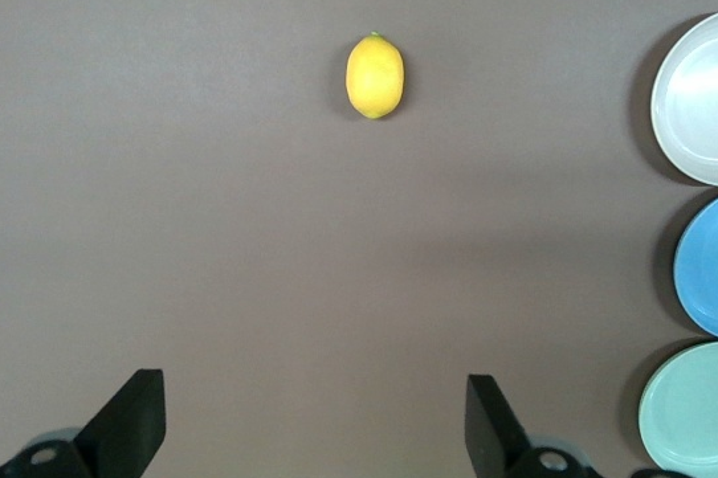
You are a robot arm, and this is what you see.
Query: To put the mint green plate seen at (x=705, y=401) where the lemon is, should it go right or left in the photo?
Result: Left
Query: Would the robot find the lemon too wide for its fingers, which open to 0.08 m?
Result: No
Query: relative to the lemon, is the mint green plate seen at (x=705, y=401) down or up in the photo
Result: Down
